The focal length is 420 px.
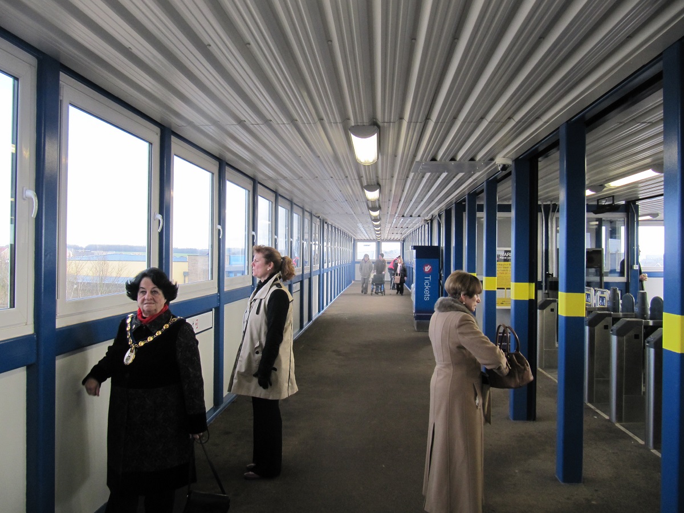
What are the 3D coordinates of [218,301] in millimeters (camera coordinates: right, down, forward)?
(-1274, 460, 4352)

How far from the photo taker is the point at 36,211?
6.59ft

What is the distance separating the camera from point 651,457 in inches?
133

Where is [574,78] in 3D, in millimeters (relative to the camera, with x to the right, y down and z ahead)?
(1296, -994, 2363)

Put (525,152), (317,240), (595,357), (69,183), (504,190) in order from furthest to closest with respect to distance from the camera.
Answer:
1. (317,240)
2. (504,190)
3. (595,357)
4. (525,152)
5. (69,183)

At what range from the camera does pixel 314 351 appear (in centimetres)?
707

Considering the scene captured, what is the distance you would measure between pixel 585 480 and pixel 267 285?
266 cm

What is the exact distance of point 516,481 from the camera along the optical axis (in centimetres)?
298

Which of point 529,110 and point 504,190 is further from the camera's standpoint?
point 504,190

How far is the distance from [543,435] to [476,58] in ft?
10.8

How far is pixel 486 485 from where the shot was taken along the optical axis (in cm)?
292

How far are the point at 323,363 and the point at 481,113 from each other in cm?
435

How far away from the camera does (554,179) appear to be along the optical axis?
5980mm

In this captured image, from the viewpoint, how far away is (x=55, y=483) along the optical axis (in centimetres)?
216

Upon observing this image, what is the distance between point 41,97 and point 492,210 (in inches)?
184

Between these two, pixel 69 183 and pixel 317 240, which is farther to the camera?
pixel 317 240

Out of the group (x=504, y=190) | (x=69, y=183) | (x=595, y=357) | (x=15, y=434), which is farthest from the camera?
(x=504, y=190)

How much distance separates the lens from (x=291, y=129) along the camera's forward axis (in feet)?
11.4

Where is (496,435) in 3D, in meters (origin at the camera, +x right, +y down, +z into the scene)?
(1.38, 1.60, 3.78)

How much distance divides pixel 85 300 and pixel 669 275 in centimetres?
303

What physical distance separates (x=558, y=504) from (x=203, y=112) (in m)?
3.55

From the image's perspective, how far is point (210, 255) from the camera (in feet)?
14.1

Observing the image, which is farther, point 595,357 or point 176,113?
point 595,357
